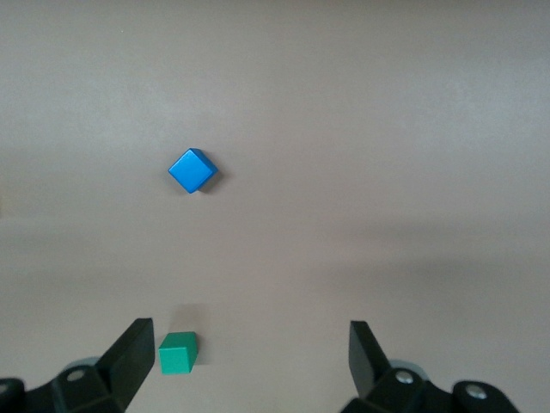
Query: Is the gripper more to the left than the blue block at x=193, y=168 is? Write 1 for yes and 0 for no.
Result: 0
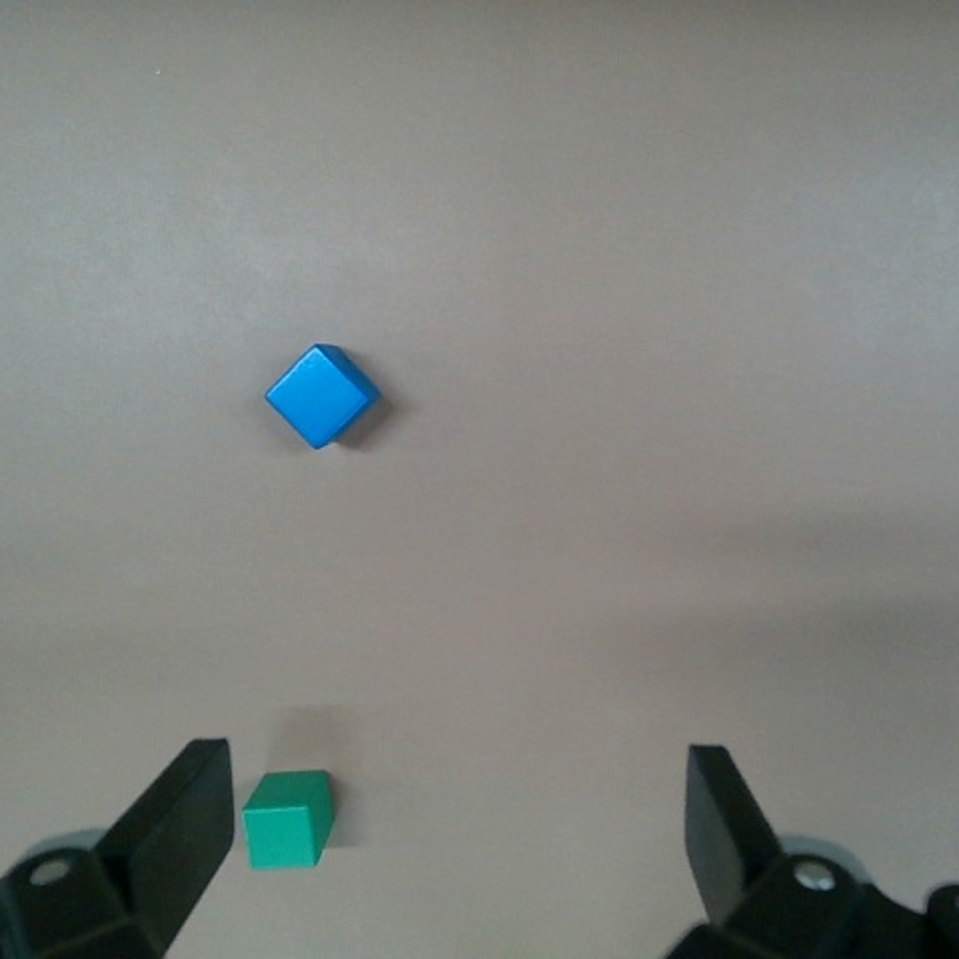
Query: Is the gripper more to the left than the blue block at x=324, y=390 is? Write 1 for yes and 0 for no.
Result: 0
